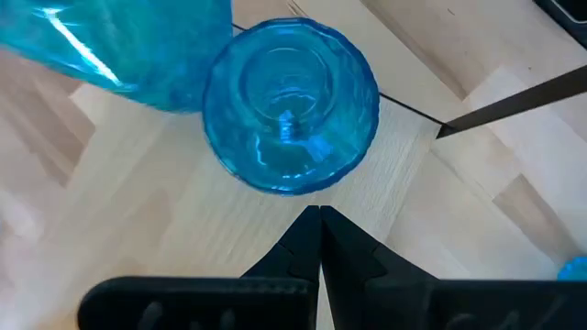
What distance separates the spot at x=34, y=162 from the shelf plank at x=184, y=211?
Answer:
154 millimetres
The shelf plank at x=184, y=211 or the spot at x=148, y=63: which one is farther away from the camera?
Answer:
the shelf plank at x=184, y=211
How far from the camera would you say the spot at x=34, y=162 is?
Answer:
238 millimetres
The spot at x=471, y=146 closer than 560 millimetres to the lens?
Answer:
yep
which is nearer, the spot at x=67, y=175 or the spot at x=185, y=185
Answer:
the spot at x=185, y=185
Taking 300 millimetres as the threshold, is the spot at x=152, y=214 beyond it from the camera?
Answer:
nope
